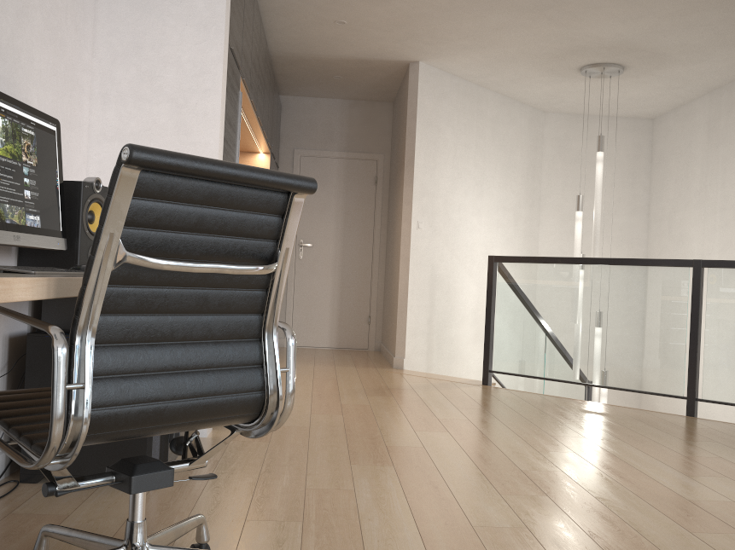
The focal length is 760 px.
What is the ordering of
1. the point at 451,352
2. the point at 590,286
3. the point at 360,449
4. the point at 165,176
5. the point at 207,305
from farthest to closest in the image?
the point at 451,352 > the point at 590,286 > the point at 360,449 > the point at 207,305 > the point at 165,176

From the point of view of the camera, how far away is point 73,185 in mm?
2717

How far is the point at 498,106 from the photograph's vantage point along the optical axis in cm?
760

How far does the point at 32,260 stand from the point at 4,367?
0.39m

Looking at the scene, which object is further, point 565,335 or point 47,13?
point 565,335

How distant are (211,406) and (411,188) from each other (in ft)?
16.9

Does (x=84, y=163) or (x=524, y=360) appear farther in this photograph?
(x=524, y=360)

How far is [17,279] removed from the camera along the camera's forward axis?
128cm

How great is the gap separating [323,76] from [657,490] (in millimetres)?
5343

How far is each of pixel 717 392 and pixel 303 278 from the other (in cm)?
451

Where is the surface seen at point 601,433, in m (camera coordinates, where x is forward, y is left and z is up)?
(4.09, -1.27, -0.86)

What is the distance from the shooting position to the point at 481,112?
736 centimetres

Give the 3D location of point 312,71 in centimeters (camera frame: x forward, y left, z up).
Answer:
(711, 52, 192)

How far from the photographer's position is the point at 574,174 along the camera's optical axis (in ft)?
27.3

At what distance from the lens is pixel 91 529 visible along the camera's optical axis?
2.22 meters

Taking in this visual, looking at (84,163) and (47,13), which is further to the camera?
(84,163)

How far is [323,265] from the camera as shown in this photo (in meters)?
8.15

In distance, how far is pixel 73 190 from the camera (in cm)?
272

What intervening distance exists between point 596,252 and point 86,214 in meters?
4.70

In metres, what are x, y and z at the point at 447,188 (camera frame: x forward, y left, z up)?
(6.99, -0.74, 0.80)

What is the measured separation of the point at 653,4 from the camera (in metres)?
5.05

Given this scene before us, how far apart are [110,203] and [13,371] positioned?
5.66 feet

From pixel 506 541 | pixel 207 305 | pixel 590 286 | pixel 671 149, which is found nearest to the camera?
pixel 207 305
